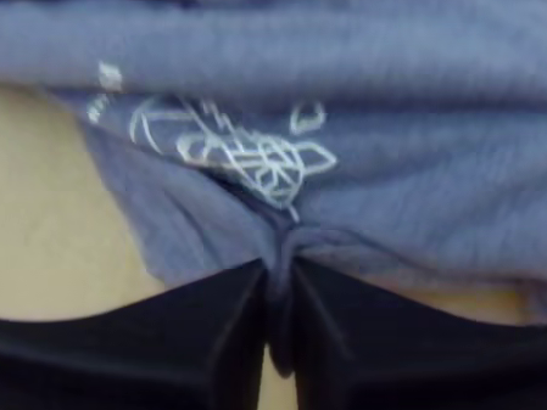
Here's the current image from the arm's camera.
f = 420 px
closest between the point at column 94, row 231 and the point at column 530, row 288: the point at column 530, row 288
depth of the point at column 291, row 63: 12.1 centimetres
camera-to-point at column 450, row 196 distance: 11.5 centimetres
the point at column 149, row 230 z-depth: 13.7 centimetres
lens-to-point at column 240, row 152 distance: 12.5 centimetres
